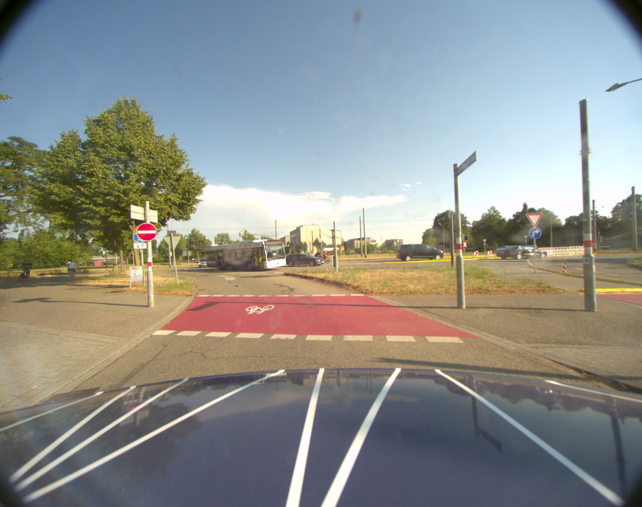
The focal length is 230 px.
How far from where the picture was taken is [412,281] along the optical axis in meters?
10.4

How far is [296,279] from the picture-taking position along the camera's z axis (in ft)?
48.1

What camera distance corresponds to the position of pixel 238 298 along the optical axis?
8966 mm

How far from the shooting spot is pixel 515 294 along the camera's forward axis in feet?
23.2

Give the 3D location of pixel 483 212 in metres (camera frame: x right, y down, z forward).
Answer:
(47.78, -13.02, 66.89)

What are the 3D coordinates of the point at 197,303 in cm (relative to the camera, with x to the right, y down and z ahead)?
(-474, 180, 859)

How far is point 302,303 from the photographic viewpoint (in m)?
7.53

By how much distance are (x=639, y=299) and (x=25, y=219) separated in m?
41.7

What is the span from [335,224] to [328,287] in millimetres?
5520

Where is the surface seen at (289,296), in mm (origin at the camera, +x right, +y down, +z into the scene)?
(-1285, 1601, 8848)

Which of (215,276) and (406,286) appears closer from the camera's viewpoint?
(406,286)

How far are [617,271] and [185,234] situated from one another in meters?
67.7

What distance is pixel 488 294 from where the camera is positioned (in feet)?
23.9

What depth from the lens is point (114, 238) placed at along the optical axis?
15922 millimetres

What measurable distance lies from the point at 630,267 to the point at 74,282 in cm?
3930

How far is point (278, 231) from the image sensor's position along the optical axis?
1900 inches

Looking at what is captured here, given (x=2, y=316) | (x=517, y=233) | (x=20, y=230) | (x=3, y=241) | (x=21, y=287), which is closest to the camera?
(x=2, y=316)

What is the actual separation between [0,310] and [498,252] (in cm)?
3369

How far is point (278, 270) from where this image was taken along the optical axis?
21663mm

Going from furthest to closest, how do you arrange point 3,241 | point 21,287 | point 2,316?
point 3,241
point 21,287
point 2,316

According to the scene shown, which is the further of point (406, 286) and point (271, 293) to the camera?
point (271, 293)

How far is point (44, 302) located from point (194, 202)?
8.51 metres
